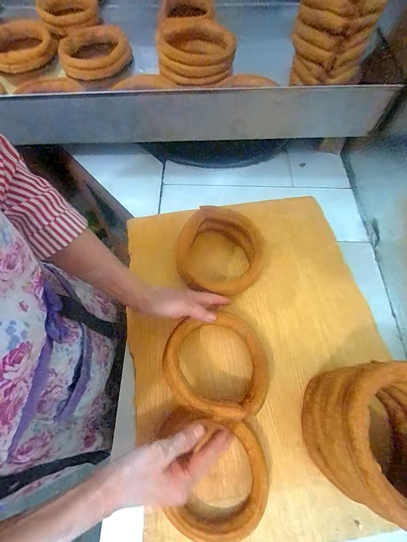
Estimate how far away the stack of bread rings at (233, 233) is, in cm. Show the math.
Endpoints: (220, 207), (221, 295)
Physical size ≈ 16.9 cm
Apparent size = √((221 − 220)² + (295 − 207)²) = 88 px
Focal length ≈ 260 px
Distance from the camera = focal length × physical size / apparent size = 260 × 16.9 / 88 = 49.9 cm
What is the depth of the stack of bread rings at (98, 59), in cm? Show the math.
Endpoints: (58, 52), (132, 52)
Physical size ≈ 19.8 cm
Apparent size = 132 − 58 = 74 px
Distance from the camera = focal length × physical size / apparent size = 260 × 19.8 / 74 = 69.6 cm
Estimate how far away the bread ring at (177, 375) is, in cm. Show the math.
Endpoints: (220, 311), (220, 418)
Physical size ≈ 16.6 cm
Apparent size = 418 − 311 = 107 px
Distance from the camera = focal length × physical size / apparent size = 260 × 16.6 / 107 = 40.3 cm
